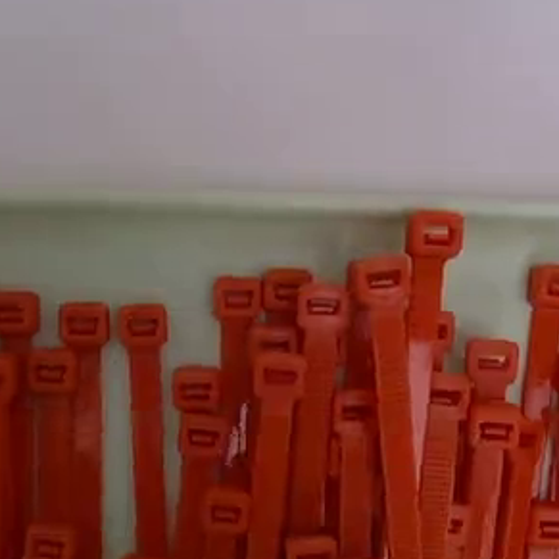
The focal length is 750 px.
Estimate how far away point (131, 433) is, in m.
0.147
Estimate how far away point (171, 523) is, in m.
0.148
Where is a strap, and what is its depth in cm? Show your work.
Location: (145, 323)
Edges: (143, 304), (143, 552)
Apparent size = 552 − 304 = 248 px
Real size ≈ 4.8 cm
Distance = focal length × real size ÷ apparent size = 750 × 4.8 ÷ 248 = 14.5 cm
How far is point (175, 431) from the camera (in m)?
0.147
